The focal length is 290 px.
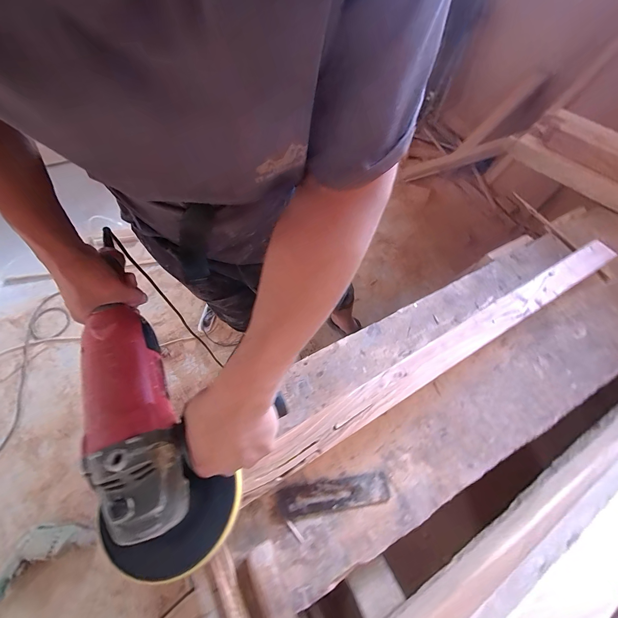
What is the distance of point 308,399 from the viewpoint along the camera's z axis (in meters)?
0.512

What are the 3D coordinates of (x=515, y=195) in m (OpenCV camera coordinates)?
(1.267, -0.697, 1.751)

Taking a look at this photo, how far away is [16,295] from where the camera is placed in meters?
1.377

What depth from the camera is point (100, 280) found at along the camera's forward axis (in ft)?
1.175

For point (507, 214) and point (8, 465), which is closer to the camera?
point (8, 465)

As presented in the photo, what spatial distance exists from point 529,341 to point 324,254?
0.590 meters

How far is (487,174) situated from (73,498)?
2772mm

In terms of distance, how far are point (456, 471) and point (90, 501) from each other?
1198mm

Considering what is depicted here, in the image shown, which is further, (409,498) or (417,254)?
(417,254)

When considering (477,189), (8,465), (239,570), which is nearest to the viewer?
(239,570)

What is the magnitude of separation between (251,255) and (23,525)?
1.275 meters

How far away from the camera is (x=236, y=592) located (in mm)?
376

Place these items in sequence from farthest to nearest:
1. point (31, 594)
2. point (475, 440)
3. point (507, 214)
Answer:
1. point (507, 214)
2. point (31, 594)
3. point (475, 440)

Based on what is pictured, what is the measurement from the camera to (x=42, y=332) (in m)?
1.276

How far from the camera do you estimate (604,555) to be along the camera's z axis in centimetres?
33.0

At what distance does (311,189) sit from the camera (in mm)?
236

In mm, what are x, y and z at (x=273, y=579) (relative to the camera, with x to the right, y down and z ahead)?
(-46, 352, 371)

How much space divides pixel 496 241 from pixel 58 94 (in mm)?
1987

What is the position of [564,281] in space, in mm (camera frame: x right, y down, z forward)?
(525, -56, 586)

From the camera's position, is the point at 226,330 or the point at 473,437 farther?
the point at 226,330

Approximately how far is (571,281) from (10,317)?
6.701 ft

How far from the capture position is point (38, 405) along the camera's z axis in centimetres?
115.6

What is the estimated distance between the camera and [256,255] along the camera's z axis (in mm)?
475
